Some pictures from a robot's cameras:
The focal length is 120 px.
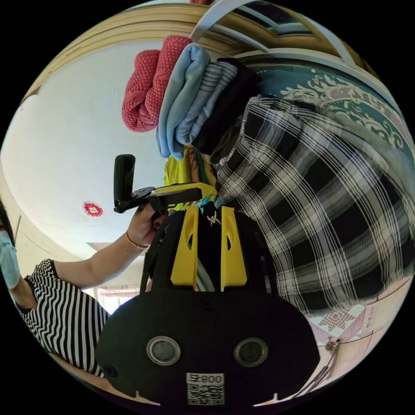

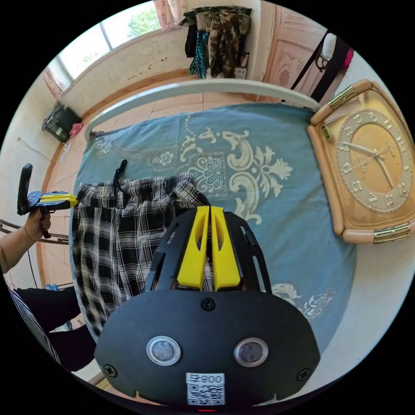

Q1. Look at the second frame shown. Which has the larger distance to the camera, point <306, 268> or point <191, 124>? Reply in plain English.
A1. Given point <306, 268> and point <191, 124>, the farther one from the lens is point <191, 124>.

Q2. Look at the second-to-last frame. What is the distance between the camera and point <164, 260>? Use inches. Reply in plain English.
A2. Point <164, 260> lies at roughly 2.7 inches from the camera.

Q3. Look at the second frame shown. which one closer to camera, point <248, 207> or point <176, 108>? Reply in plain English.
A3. When point <248, 207> and point <176, 108> are compared by distance to the camera, the closer is point <248, 207>.

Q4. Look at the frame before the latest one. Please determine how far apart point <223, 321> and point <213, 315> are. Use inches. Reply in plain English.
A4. Going straight from point <223, 321> to point <213, 315> covers 0.2 inches.

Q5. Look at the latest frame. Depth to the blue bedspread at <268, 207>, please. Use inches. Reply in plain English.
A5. Measured from the camera, the blue bedspread at <268, 207> is 8.9 inches away.

